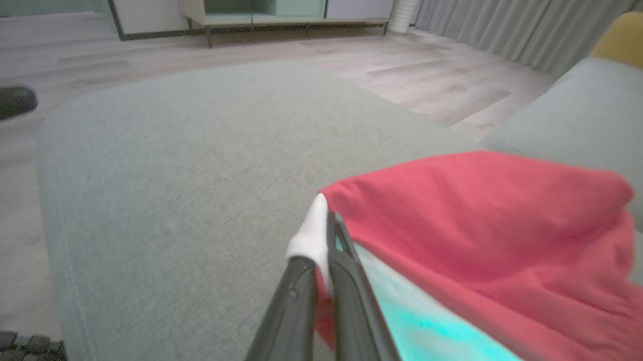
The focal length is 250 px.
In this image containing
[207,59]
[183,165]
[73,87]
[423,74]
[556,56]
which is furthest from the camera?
[556,56]

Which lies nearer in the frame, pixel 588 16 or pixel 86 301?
pixel 86 301

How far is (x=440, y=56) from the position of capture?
91.47 inches

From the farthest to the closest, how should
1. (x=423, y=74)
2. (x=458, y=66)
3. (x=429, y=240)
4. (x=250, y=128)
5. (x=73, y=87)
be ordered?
(x=458, y=66)
(x=423, y=74)
(x=73, y=87)
(x=250, y=128)
(x=429, y=240)

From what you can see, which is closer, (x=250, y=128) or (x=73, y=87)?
(x=250, y=128)

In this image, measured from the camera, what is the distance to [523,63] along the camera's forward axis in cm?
270.8

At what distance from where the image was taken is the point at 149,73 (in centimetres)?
123.2

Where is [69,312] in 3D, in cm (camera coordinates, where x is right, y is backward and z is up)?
(-17.2, -15.9, -7.6)

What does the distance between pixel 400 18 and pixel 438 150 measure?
3.28m

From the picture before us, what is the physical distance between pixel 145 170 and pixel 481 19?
156.19 inches

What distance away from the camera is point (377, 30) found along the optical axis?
282.9 cm

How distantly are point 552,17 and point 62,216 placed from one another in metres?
3.89

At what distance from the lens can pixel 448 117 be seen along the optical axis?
1.33 m

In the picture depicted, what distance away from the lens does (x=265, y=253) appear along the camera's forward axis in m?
0.18

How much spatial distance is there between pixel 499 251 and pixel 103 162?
0.35m

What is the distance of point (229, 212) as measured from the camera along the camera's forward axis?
0.20 m

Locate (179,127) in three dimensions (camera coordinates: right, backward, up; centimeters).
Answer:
(-16.5, -28.3, 8.5)

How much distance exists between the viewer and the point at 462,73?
200.0 cm

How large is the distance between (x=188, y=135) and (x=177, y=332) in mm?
207

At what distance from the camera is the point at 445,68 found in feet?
6.73

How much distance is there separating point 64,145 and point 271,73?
314 mm

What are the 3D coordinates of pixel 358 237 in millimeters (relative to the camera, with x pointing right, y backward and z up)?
(20, -139, -21)

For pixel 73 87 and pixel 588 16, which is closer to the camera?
pixel 73 87
